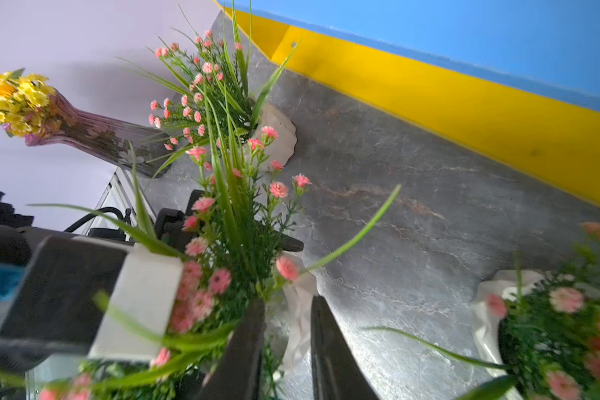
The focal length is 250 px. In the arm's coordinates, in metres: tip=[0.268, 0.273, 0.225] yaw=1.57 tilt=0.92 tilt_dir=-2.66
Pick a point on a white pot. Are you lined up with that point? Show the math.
White pot: at (281, 153)
Going straight down, the gripper lands at: (391, 279)
Offset right in the picture ≈ -0.128 m
Offset up in the picture ≈ 0.155 m
Picture right, in the arm's axes = (cos(yaw), sin(yaw)) = (cos(1.57), sin(1.57)) = (0.001, 1.000)
Picture up, in the arm's axes = (-sin(yaw), cos(yaw)) = (-1.000, 0.001)
Move = offset right · picture right + offset up · picture up = -0.128 · (0.001, 1.000) + 0.155 · (-1.000, 0.001) = (-0.155, -0.128) m
Goal = tip + move = (0.268, 0.273) + (-0.155, -0.128) = (0.113, 0.145) m
Length of the move = √((-0.155)² + (-0.128)²) = 0.201 m
Lined up (within 0.02 m)? 0.201 ≥ 0.02, so no
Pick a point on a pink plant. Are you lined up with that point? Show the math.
Pink plant: at (564, 298)
Going straight down, the gripper lands at: (391, 279)
Offset right in the picture ≈ 0.099 m
Offset up in the picture ≈ 0.002 m
Picture right, in the arm's axes = (cos(yaw), sin(yaw)) = (cos(1.57), sin(1.57)) = (0.001, 1.000)
Picture up, in the arm's axes = (-sin(yaw), cos(yaw)) = (-1.000, 0.001)
Move = offset right · picture right + offset up · picture up = 0.099 · (0.001, 1.000) + 0.002 · (-1.000, 0.001) = (-0.002, 0.099) m
Goal = tip + move = (0.268, 0.273) + (-0.002, 0.099) = (0.266, 0.372) m
Length of the move = √((-0.002)² + 0.099²) = 0.099 m
Lined up (within 0.02 m)? 0.099 ≥ 0.02, so no
